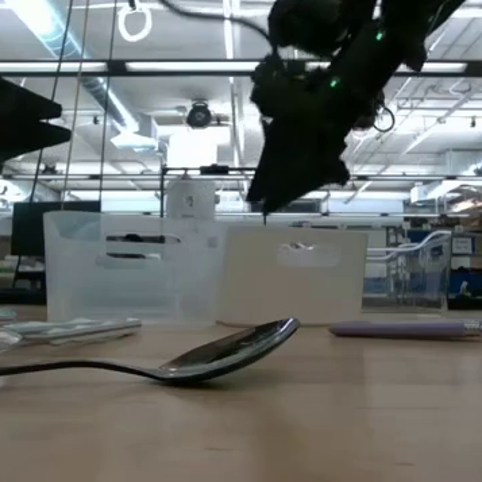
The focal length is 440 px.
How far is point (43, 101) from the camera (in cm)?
37.5
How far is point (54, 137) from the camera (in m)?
0.422
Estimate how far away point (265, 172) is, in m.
0.418
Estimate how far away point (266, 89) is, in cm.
36.3
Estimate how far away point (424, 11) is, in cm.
40.7
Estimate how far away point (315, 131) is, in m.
0.375
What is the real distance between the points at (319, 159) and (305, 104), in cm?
12.5
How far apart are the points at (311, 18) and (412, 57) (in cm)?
10.3
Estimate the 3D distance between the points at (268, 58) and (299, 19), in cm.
4.7
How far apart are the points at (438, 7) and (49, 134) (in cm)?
38.6
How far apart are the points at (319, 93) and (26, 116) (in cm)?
26.0
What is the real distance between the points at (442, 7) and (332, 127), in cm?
15.8
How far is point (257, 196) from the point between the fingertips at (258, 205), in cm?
2.6
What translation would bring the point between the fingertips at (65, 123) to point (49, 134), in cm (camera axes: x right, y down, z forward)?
-2.3, 0.6, 1.7
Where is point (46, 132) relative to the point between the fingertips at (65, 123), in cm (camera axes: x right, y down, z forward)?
-2.5, 0.4, 1.8
